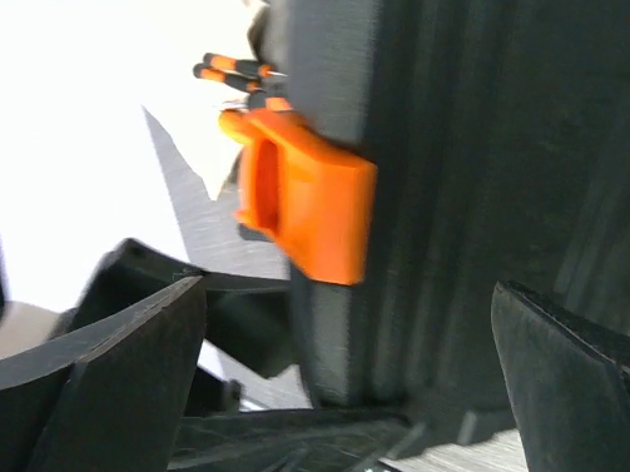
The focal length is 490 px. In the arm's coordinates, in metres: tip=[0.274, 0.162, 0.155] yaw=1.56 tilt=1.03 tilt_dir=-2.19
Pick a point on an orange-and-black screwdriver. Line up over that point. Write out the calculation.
Orange-and-black screwdriver: pixel (253, 69)
Going straight down, the gripper lands at: (346, 287)
Gap right in the image: about -0.305 m
Gap up in the image: about 0.049 m
Image right, in the arm's axes = (cos(yaw), sin(yaw)) = (cos(1.56), sin(1.56)) = (0.011, 1.000)
Image up, in the arm's axes = (-sin(yaw), cos(yaw)) = (-1.000, 0.011)
Move = gap right * image right + gap up * image up = -0.305 * (0.011, 1.000) + 0.049 * (-1.000, 0.011) = (-0.052, -0.304) m
Target = tip + move = (0.274, 0.162) + (-0.052, -0.304) = (0.222, -0.142) m
Length of the move = sqrt((-0.052)^2 + (-0.304)^2) = 0.308 m
Already lined up (within 0.02 m)? 0.308 >= 0.02, so no
